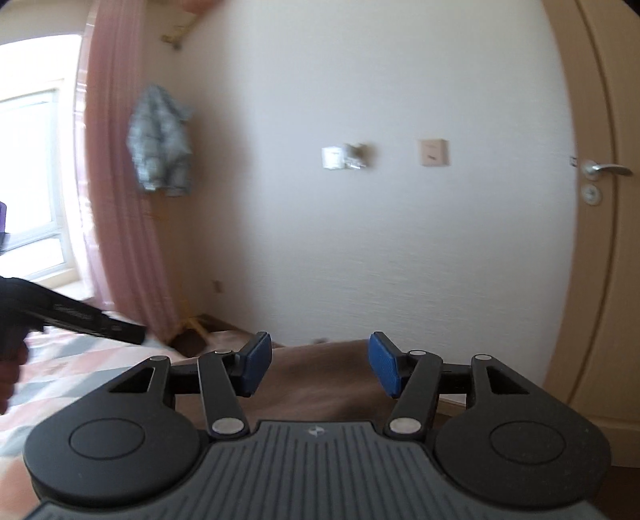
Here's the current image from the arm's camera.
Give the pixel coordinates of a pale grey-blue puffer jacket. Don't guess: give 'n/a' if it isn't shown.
(160, 156)

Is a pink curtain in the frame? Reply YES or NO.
YES

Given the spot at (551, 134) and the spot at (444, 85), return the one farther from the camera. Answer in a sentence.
The spot at (444, 85) lies farther out.

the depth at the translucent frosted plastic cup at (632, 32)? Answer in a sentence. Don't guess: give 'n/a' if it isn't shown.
n/a

